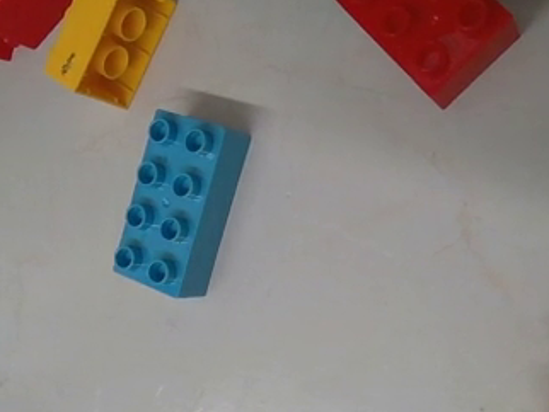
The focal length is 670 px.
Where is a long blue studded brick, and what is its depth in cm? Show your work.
Position in the image: (190, 171)
Edges: (155, 287), (203, 121)
Size in the image = √((203 - 155)² + (287 - 121)²) = 173 px
Actual size ≈ 6.2 cm
Distance from the camera = focal length × actual size / size in the image = 670 × 6.2 / 173 = 24.0 cm
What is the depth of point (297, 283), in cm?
24.0
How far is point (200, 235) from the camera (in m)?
0.240
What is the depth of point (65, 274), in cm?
29.1
